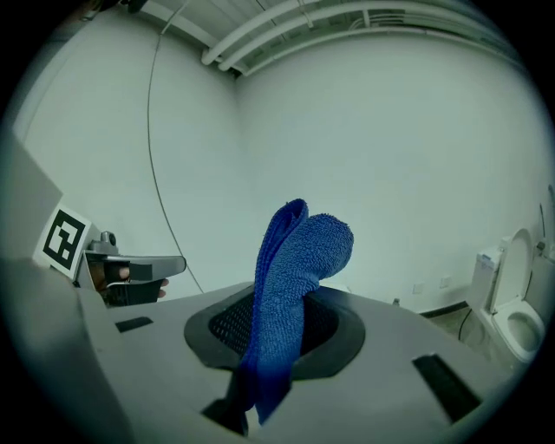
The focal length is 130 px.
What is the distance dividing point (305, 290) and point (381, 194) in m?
0.928

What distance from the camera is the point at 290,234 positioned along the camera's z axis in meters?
0.093

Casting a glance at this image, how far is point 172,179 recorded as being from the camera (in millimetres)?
561

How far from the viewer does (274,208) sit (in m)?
1.085

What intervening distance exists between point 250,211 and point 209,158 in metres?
0.527

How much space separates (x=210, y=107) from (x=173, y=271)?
1.209 m

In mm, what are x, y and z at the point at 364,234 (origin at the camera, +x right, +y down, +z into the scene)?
(587, 107, 798)

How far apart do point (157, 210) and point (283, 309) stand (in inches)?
28.37

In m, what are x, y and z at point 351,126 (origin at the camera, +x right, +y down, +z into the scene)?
(0.491, -0.625, 0.706)

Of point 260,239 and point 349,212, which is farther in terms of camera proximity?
point 260,239

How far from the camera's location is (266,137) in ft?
3.282

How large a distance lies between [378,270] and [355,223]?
39.7cm

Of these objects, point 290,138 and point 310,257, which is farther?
point 290,138

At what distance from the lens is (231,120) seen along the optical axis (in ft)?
3.241

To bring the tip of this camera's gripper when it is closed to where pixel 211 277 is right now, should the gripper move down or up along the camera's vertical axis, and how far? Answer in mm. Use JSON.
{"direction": "down", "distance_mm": 303}

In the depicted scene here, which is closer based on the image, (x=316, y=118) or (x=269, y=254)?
(x=269, y=254)

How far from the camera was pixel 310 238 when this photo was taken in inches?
3.39

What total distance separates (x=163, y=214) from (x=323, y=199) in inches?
37.84

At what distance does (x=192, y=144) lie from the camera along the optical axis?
0.670m

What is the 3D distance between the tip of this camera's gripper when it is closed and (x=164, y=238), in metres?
0.673

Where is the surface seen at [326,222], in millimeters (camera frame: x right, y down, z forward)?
(34, 2, 89)

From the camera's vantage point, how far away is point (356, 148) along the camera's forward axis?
726mm

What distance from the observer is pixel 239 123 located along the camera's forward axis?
1.087 metres

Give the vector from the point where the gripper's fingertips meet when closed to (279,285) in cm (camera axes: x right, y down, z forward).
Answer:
(0.8, -1.3, -3.3)

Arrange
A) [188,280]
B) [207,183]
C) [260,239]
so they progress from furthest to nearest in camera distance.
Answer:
[260,239], [207,183], [188,280]

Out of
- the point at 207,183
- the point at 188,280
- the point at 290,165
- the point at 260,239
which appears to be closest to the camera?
the point at 188,280

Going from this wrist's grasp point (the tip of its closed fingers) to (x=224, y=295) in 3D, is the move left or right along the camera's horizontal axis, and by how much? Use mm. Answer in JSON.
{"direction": "left", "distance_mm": 29}
